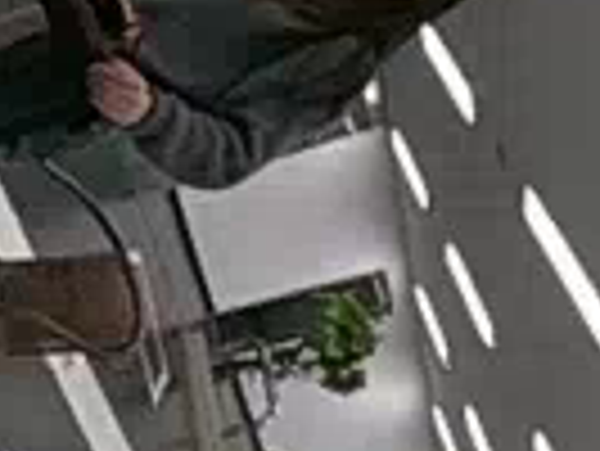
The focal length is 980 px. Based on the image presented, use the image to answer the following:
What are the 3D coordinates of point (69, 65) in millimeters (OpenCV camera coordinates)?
(-347, -240, 1461)

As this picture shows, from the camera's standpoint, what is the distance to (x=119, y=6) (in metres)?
1.450

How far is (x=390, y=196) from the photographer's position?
9640 mm

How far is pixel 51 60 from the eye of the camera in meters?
1.523

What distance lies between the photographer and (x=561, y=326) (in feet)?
21.490

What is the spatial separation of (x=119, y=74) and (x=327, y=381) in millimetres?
8351

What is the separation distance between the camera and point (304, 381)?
959.8 cm

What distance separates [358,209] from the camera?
31.664ft

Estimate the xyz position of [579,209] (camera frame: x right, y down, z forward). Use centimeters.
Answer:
(151.1, -6.8, 585.1)

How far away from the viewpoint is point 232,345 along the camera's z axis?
9.580m

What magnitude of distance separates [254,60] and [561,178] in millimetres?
4630

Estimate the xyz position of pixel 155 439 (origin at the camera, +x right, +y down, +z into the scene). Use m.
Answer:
(-0.973, 1.440, 6.442)

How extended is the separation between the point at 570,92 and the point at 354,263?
4409mm

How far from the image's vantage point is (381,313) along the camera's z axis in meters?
9.693

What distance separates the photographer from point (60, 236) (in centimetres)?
545.2
